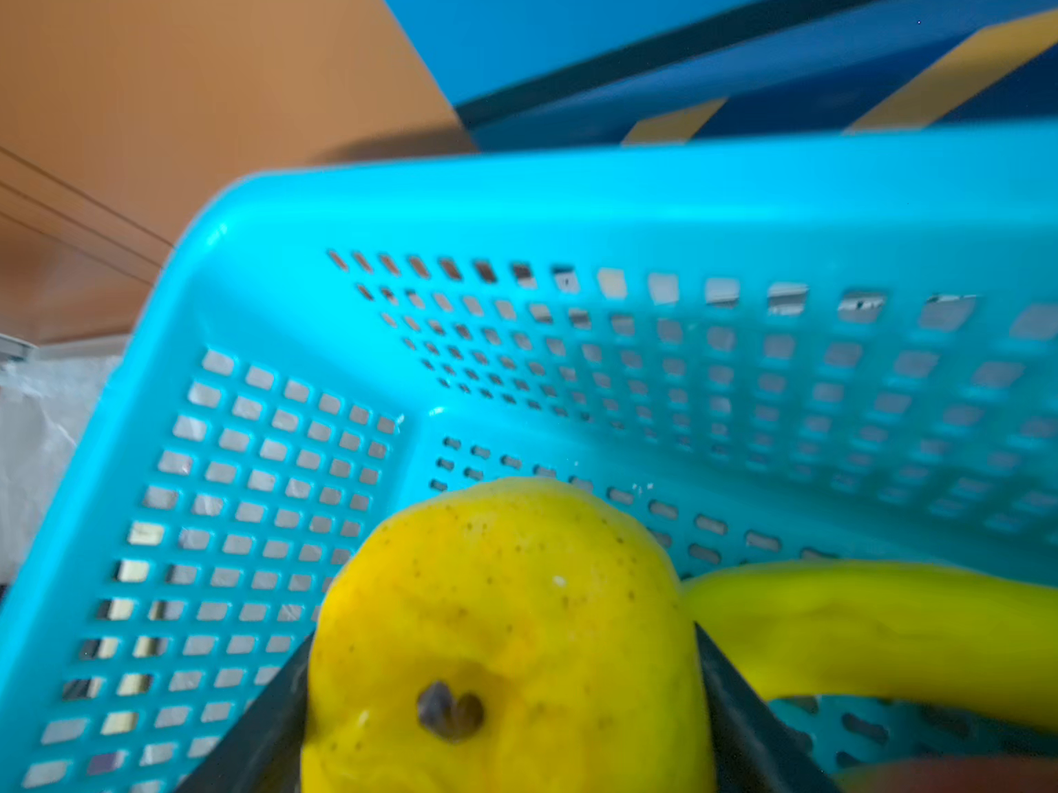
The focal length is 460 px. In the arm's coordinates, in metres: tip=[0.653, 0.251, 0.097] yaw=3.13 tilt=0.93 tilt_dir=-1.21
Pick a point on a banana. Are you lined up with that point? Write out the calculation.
Banana: at (936, 625)
Spot straight below the gripper: (504, 645)
Offset right in the image ≈ 0.083 m
Offset up in the image ≈ 0.002 m
Image right, in the arm's axes = (cos(yaw), sin(yaw)) = (cos(3.13), sin(3.13)) = (-1.000, 0.012)
Image up, in the arm's axes = (-sin(yaw), cos(yaw)) = (-0.012, -1.000)
Move = offset right × image right + offset up × image up = 0.083 × (-1.000, 0.012) + 0.002 × (-0.012, -1.000) = (-0.083, -0.001) m
New position = tip + move = (0.653, 0.251) + (-0.083, -0.001) = (0.570, 0.250) m
Distance to move = √((-0.083)² + (-0.001)²) = 0.083 m
Lined up (within 0.02 m)? 0.083 ≥ 0.02, so no
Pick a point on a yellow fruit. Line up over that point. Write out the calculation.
Yellow fruit: at (492, 553)
Spot straight below the gripper: (504, 645)
Offset right in the image ≈ 0.013 m (measured parallel to the ground, though from here the point appears left of the landing spot)
Offset up in the image ≈ 0.015 m
Image right, in the arm's axes = (cos(yaw), sin(yaw)) = (cos(3.13), sin(3.13)) = (-1.000, 0.012)
Image up, in the arm's axes = (-sin(yaw), cos(yaw)) = (-0.012, -1.000)
Move = offset right × image right + offset up × image up = 0.013 × (-1.000, 0.012) + 0.015 × (-0.012, -1.000) = (-0.013, -0.015) m
New position = tip + move = (0.653, 0.251) + (-0.013, -0.015) = (0.640, 0.236) m
Distance to move = √((-0.013)² + (-0.015)²) = 0.01985 m
Lined up already (within 0.02 m)? 0.01985 < 0.02, so yes
